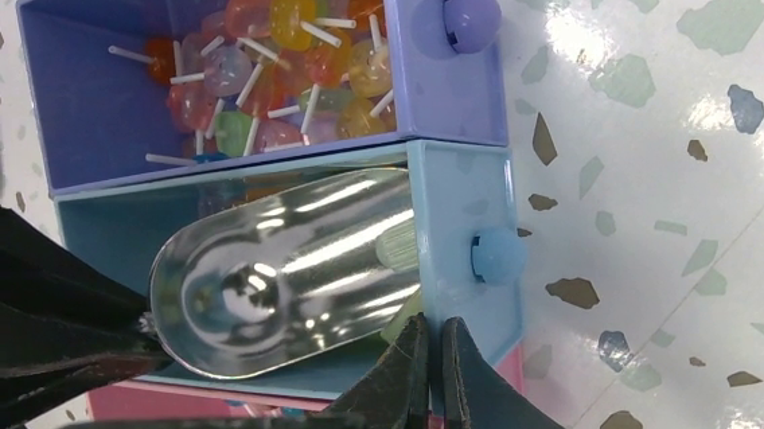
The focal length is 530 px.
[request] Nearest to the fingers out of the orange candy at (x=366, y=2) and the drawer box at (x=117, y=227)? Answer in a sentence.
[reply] Of the two candidates, the orange candy at (x=366, y=2) and the drawer box at (x=117, y=227), the one nearest the TCP is the orange candy.
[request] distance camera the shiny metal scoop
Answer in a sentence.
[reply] The distance between the lens and the shiny metal scoop is 184 millimetres.
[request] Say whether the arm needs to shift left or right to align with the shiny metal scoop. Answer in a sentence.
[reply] For alignment with the shiny metal scoop, the direction of travel is left.
